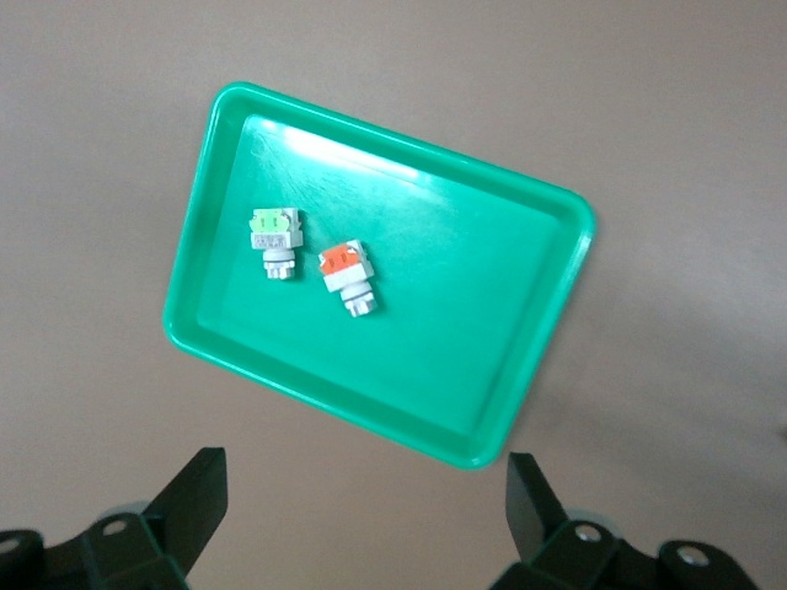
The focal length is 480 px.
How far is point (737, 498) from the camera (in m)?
0.41
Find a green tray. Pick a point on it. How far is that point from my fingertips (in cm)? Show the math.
Where the fingertips would meet: at (367, 480), depth ≈ 16.4 cm
Green tray: at (476, 245), depth ≈ 40.8 cm
Forward = object depth - fingertip depth = 40.8 - 16.4 = 24.4 cm
Right of the fingertips ≈ 7.8 cm
Down from the fingertips ≈ -10.9 cm
Total distance = √(forward² + right² + down²) = √(24.4² + 7.8² + (-10.9)²) = 27.8 cm
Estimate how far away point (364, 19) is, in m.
0.39
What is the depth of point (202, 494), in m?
0.13
